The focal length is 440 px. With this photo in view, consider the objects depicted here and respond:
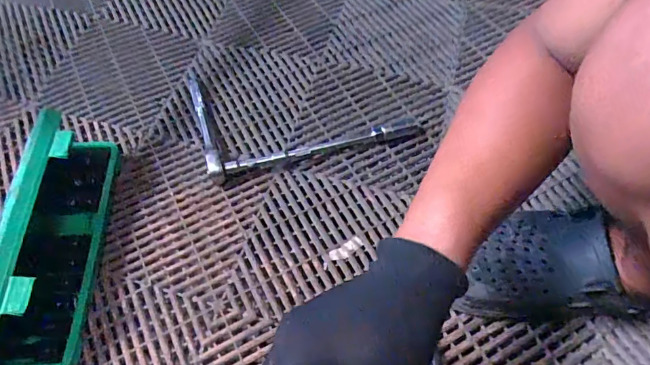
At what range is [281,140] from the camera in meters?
0.621

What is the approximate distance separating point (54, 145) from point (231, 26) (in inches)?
14.64

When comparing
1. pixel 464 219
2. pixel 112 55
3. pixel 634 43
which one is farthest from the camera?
pixel 112 55

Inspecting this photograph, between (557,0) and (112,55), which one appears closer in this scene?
(557,0)

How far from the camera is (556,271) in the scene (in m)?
0.438

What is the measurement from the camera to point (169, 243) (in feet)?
1.743

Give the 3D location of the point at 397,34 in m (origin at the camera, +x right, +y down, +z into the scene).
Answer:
(0.119, -0.241, 0.728)

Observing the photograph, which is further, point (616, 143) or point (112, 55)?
point (112, 55)

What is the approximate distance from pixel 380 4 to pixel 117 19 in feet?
1.484

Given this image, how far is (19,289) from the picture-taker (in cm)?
40.2

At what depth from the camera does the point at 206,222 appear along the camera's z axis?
54.7cm

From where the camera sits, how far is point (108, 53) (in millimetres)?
705

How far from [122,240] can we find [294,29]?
42.3 centimetres

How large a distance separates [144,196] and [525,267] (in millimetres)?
458

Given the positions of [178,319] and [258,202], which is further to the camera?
[258,202]

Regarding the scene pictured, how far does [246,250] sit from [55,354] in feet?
0.743

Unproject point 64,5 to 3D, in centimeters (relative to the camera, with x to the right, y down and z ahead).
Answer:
(-45.1, -30.8, 75.5)

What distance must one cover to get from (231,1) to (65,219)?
47.3 cm

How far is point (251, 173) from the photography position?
1.903ft

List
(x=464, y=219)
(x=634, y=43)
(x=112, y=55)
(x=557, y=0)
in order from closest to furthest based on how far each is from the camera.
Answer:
1. (x=634, y=43)
2. (x=464, y=219)
3. (x=557, y=0)
4. (x=112, y=55)

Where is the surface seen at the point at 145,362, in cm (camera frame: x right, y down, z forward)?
(-19.2, 19.3, 46.2)

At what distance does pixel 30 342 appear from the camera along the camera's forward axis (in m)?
0.448

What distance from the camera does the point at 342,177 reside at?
0.584 m
